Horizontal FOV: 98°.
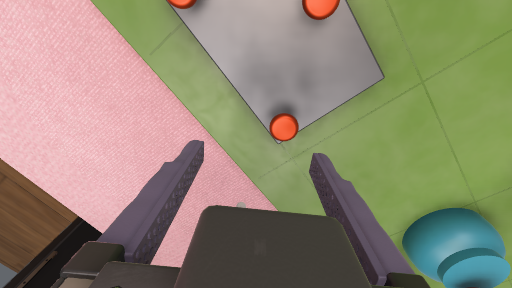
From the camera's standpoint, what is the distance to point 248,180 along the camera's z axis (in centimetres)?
29.0

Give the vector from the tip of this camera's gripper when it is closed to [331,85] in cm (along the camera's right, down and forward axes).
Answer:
(7.0, -6.5, 4.2)

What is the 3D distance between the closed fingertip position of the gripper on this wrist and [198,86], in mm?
113

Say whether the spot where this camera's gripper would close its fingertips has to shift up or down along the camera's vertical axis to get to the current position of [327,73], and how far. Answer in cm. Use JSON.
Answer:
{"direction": "up", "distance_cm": 7.5}

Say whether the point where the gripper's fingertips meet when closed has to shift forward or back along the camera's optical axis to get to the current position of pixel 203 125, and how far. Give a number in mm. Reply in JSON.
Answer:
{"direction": "forward", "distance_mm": 83}

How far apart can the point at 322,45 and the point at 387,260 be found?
173 millimetres

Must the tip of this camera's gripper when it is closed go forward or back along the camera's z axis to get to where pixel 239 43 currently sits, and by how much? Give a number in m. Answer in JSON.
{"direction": "forward", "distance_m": 0.031}

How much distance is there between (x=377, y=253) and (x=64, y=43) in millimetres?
316

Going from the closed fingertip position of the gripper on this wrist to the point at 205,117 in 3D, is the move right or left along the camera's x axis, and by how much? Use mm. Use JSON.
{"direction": "left", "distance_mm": 57}

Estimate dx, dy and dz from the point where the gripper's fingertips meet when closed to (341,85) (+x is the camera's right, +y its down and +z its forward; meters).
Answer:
(0.079, -0.065, 0.042)

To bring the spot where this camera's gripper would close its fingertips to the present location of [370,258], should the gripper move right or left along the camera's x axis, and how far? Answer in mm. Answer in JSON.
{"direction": "right", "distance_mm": 40}

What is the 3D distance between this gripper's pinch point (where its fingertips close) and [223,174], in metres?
0.13

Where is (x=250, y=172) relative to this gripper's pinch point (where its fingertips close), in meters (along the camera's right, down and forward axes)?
(-0.008, 0.026, 0.108)

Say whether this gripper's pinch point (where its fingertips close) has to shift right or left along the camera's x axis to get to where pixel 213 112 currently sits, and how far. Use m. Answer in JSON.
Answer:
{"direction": "left", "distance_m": 0.048}

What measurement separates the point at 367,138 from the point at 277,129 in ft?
0.36

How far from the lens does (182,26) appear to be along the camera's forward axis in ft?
0.68

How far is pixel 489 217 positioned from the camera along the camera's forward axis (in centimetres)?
28.4

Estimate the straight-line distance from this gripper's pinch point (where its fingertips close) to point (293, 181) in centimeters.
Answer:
12.4

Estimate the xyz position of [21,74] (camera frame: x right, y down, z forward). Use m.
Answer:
(-0.258, -0.077, 0.246)

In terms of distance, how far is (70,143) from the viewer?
0.923 ft
